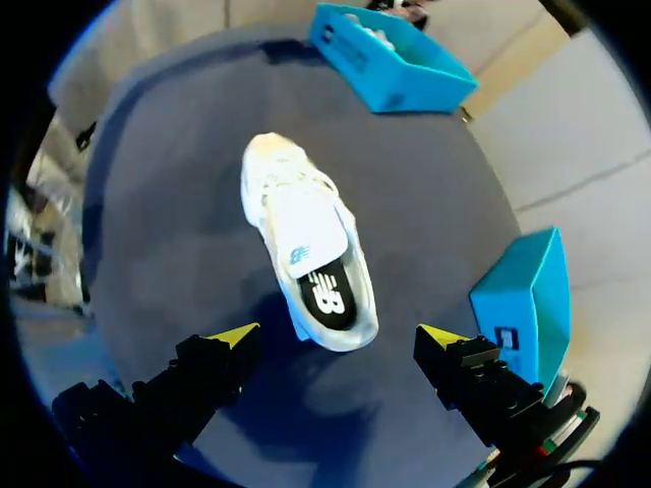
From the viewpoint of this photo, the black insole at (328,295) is 24.6 cm away.
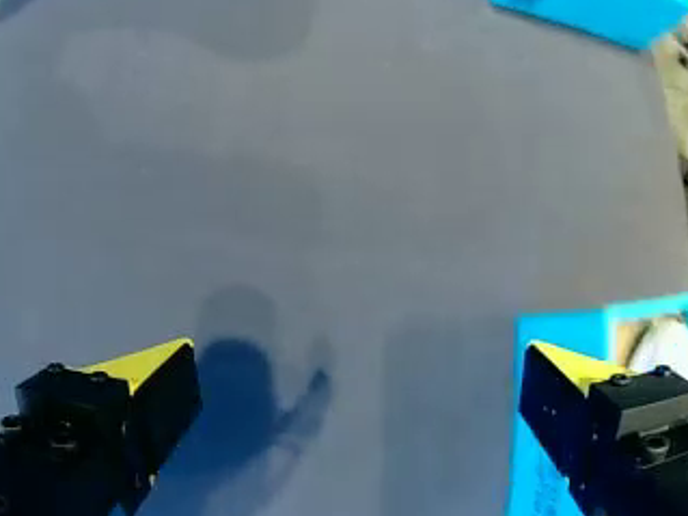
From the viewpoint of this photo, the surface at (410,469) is 42.3 cm away.
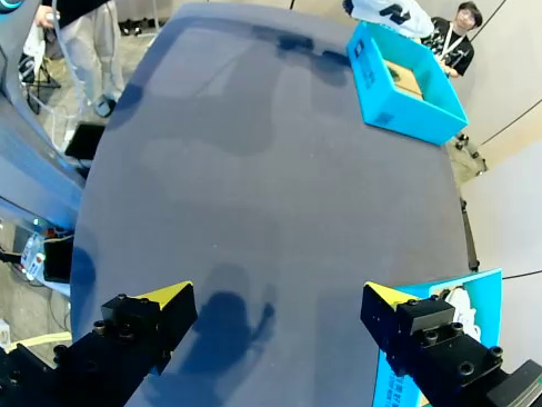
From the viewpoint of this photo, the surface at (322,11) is 130.4 cm away.
